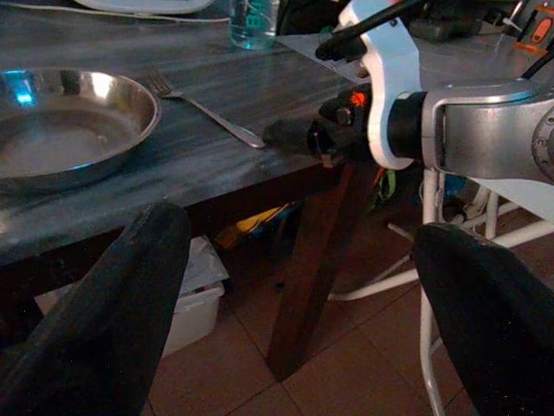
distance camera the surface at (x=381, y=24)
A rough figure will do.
Roughly 20 centimeters
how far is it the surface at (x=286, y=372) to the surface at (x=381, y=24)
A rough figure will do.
Roughly 81 centimeters
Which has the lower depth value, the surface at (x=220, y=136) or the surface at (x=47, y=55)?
The surface at (x=220, y=136)
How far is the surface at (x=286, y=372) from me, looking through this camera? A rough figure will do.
Roughly 84 centimeters
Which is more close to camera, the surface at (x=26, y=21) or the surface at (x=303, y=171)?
The surface at (x=303, y=171)
